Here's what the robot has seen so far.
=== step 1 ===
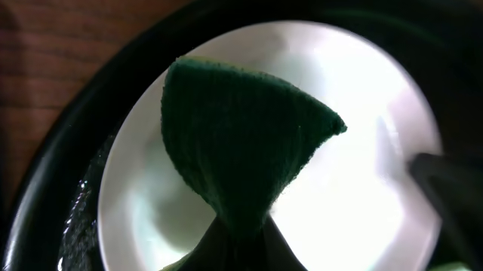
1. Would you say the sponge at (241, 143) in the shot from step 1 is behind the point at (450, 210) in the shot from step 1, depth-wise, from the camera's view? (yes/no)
no
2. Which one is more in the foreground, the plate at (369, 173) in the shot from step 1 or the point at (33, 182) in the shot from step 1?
the point at (33, 182) in the shot from step 1
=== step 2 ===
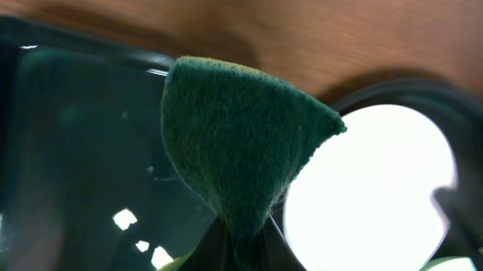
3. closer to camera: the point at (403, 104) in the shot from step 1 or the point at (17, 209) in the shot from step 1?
the point at (17, 209) in the shot from step 1
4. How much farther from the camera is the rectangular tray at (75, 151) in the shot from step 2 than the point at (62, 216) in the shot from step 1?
0.070 meters
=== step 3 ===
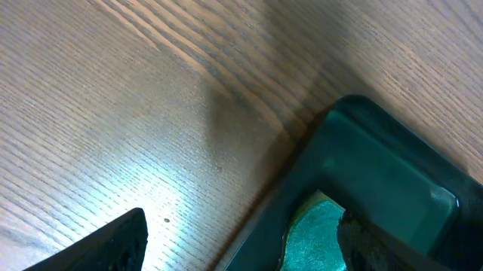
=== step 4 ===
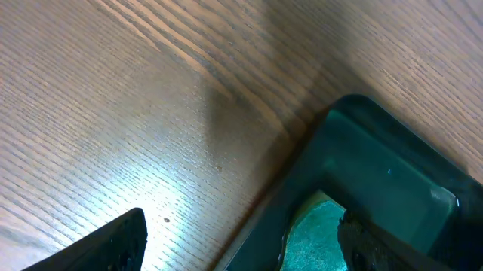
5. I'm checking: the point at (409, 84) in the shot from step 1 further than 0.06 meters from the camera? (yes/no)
yes
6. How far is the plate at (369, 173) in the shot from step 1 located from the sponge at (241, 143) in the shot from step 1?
~0.106 meters
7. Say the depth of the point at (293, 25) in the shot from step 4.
~0.221 meters
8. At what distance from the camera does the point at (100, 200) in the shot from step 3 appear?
~0.201 meters
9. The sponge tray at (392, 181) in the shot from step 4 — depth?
~0.234 meters
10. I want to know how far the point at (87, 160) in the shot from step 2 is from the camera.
~0.187 meters
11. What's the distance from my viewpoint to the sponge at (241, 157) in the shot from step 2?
~0.076 meters
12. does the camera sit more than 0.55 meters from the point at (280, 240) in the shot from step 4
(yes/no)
no
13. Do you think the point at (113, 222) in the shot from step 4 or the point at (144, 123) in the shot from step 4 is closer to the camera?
the point at (113, 222) in the shot from step 4
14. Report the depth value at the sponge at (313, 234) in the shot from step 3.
~0.195 meters
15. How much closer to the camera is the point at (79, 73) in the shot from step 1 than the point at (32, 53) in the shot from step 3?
0.075 meters
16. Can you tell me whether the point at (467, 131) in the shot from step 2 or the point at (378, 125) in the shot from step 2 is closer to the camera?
the point at (378, 125) in the shot from step 2
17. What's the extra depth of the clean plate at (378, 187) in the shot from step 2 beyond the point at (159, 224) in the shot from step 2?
~0.041 meters
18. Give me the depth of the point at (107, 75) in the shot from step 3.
~0.201 meters
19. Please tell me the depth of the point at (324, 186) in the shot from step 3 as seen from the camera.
~0.225 meters
